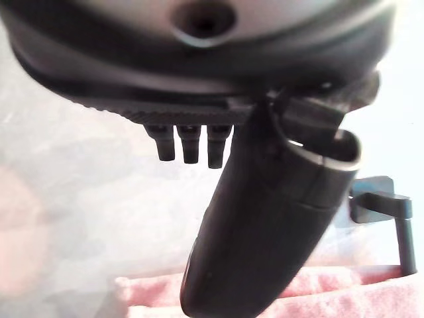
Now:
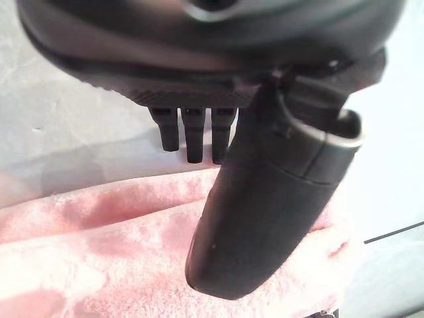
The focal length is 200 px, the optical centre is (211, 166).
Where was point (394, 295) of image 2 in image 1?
out of view
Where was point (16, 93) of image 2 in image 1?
out of view
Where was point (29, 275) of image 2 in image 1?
out of view
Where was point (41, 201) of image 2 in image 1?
out of view
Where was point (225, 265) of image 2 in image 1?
on the gripper
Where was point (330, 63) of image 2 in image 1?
on the gripper
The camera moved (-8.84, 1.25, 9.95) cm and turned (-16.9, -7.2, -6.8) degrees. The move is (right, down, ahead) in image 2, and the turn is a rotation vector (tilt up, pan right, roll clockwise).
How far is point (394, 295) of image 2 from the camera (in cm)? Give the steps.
Same point in image 1: out of view, so can't triangulate
Depth ≈ 14.7 cm
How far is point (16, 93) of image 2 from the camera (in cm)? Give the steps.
Same point in image 1: out of view, so can't triangulate
Depth ≈ 22.0 cm
